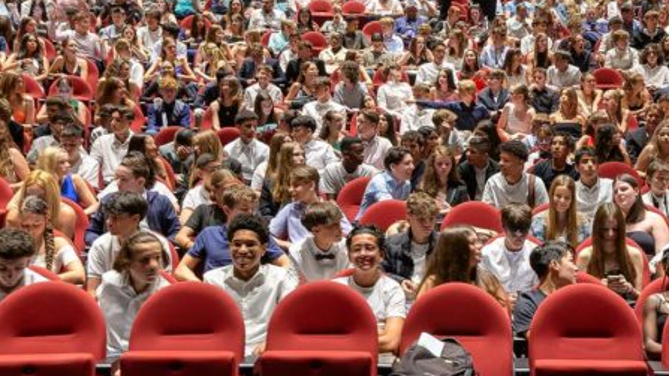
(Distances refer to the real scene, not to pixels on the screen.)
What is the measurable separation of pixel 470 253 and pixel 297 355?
968mm

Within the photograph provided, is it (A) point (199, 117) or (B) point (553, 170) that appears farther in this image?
(A) point (199, 117)

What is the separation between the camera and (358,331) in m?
4.48

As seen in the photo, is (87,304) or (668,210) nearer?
(87,304)

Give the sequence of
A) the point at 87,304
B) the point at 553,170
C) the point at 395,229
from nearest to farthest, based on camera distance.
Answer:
the point at 87,304 < the point at 395,229 < the point at 553,170

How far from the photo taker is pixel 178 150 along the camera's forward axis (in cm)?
784

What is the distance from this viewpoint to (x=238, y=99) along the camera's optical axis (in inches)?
356

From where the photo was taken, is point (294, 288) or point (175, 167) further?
point (175, 167)

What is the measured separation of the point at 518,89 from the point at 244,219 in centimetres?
411

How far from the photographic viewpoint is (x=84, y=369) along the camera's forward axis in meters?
4.23

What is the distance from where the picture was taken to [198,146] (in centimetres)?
722

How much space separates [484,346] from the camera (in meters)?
4.44

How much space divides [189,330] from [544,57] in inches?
249

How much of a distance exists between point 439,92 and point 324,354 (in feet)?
17.9

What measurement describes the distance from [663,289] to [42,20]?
9072 millimetres

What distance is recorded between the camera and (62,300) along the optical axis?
4539 millimetres

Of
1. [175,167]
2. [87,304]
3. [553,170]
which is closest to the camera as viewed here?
[87,304]

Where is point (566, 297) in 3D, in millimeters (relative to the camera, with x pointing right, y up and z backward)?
(939, -443, -4436)

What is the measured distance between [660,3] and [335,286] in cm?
918

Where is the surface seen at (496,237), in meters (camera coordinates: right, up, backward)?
(0.85, -0.26, -5.76)

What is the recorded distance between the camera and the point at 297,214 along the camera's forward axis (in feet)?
20.4

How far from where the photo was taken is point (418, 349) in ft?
14.1

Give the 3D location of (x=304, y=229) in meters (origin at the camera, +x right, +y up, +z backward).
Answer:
(-0.16, -0.23, -6.14)
